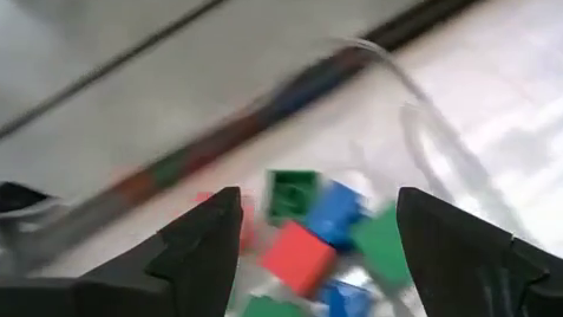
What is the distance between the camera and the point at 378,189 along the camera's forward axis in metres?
0.252

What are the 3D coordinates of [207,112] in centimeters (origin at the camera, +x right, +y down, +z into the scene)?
(-26.4, -16.2, 134.9)

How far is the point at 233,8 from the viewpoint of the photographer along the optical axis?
1.559 m

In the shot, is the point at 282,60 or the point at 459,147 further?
the point at 282,60

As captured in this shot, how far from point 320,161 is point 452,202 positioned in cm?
8.9

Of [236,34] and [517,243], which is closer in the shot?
[517,243]

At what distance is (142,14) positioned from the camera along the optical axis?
1704 millimetres

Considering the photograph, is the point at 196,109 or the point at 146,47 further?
the point at 146,47

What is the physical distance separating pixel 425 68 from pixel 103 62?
5.418ft

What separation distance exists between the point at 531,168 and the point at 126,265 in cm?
24.6

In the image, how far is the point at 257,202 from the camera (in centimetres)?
27.0

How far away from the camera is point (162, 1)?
1.710 meters

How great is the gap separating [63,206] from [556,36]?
0.387m

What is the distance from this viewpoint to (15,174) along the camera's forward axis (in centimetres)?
147.3

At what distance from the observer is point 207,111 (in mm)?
1352

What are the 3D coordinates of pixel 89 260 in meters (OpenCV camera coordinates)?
(-0.144, 0.076, 0.284)

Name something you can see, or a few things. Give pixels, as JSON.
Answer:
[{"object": "clear tray", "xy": [432, 146]}]

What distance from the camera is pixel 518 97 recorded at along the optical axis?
0.835 feet
